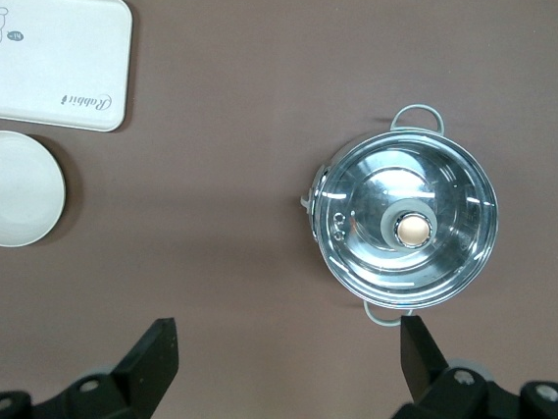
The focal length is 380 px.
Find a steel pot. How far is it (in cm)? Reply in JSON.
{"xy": [410, 223], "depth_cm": 44.7}
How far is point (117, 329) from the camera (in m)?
0.68
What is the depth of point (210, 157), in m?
0.64
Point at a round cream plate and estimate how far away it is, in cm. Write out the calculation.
Position in the image: (28, 188)
Edges: (32, 137), (32, 242)
Apparent size = 242 - 137 = 105 px
Actual size ~ 18.1 cm
Distance = focal length * actual size / apparent size = 380 * 18.1 / 105 = 65.5 cm
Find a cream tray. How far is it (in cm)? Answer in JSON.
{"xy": [57, 56], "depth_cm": 63.5}
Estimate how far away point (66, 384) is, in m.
0.69
